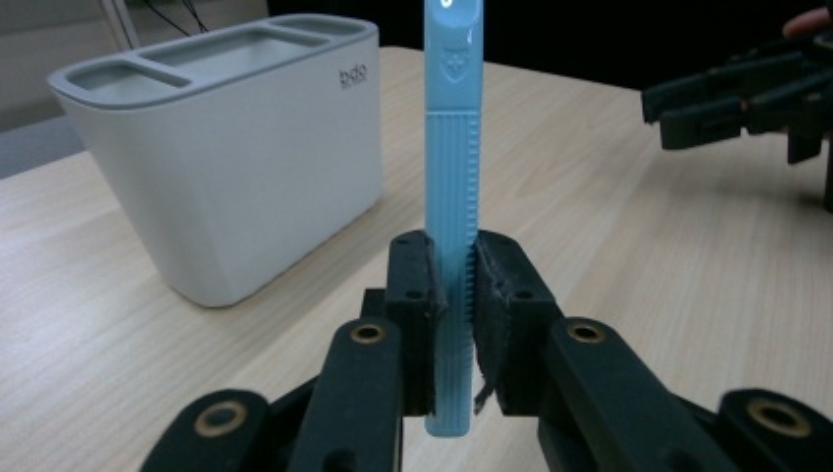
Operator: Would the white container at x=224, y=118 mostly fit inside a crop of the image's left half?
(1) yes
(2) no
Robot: 1
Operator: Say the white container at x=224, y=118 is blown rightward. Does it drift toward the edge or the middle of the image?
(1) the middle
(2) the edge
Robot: 1
